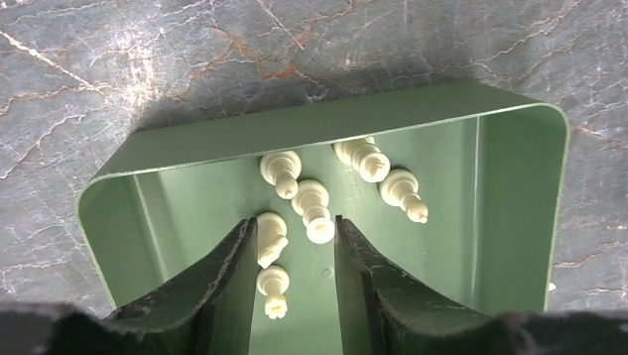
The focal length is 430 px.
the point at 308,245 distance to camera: 9 inches
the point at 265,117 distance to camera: 7 inches
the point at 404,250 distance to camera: 10 inches
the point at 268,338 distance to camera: 10 inches
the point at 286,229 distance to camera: 9 inches
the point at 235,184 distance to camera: 8 inches
